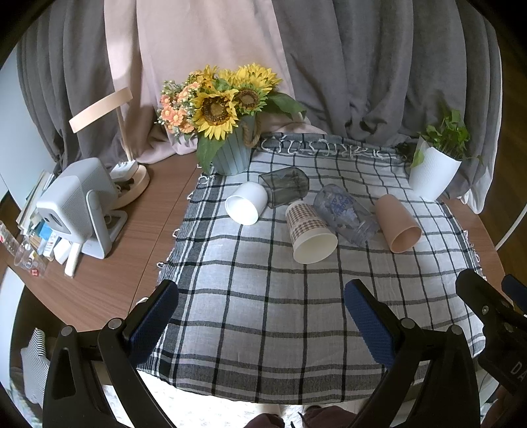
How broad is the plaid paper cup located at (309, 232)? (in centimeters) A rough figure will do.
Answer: That'd be about 6 cm.
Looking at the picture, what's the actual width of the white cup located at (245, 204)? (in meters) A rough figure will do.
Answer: Maybe 0.09 m.
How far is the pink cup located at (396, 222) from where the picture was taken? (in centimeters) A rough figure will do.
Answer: About 30 cm from the camera.
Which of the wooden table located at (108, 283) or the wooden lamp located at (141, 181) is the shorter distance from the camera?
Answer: The wooden table.
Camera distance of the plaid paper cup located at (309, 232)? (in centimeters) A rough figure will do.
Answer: 29 cm.
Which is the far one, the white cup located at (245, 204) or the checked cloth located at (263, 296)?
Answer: The white cup is further.
